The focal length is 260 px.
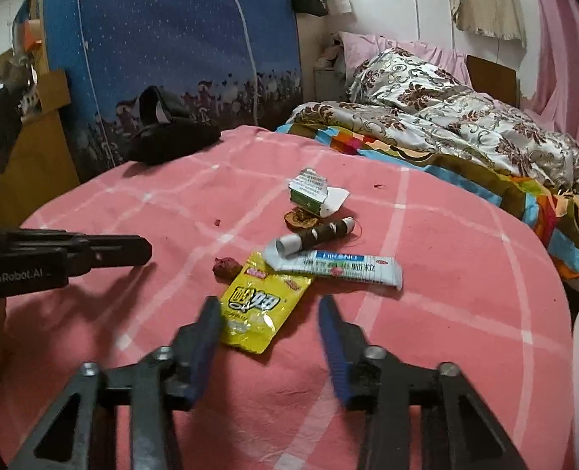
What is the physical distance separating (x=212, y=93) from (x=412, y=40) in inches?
80.39

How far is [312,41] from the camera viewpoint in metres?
1.782

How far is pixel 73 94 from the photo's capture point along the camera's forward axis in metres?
0.565

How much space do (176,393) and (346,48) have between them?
2.369 meters

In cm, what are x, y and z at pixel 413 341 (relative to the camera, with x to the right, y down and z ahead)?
(5.9, 4.9, 10.4)

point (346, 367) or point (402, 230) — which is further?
point (402, 230)

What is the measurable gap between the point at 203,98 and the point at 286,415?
1124 mm

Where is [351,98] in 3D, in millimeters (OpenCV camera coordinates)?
(369, -777, 1309)

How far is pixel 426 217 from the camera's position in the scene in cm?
18.9

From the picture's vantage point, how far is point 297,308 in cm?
12.2

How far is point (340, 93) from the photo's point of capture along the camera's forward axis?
1892 mm

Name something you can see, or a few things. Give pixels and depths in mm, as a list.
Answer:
- matt pink checked cloth (419, 308): 119 mm
- glossy yellow plastic wrapper (261, 303): 122 mm
- shiny satin quilt (440, 106): 870 mm

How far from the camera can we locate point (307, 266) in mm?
139

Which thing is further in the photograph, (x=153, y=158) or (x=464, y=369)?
(x=153, y=158)

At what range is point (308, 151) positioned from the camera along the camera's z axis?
32.5cm

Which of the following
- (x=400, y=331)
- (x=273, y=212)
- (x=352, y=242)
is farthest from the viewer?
(x=273, y=212)

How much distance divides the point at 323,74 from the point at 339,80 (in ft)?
0.519

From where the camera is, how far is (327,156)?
311 mm
